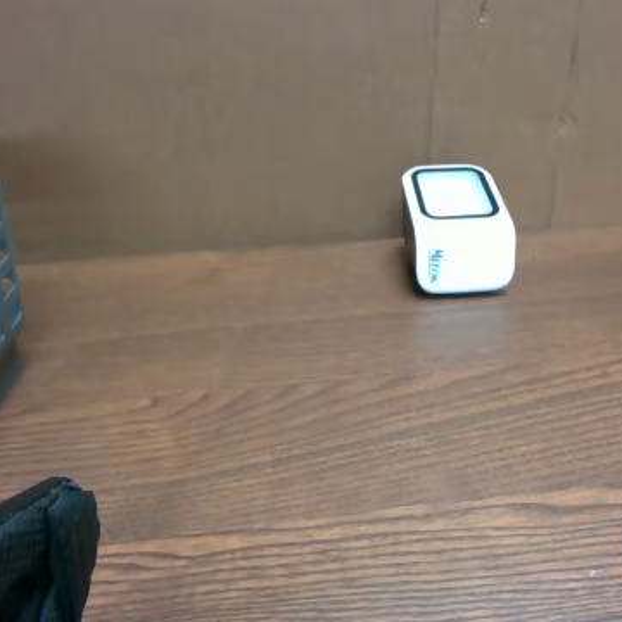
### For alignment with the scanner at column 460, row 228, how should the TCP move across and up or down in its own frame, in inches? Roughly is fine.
right by 3, down by 3

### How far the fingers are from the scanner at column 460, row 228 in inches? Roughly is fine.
16

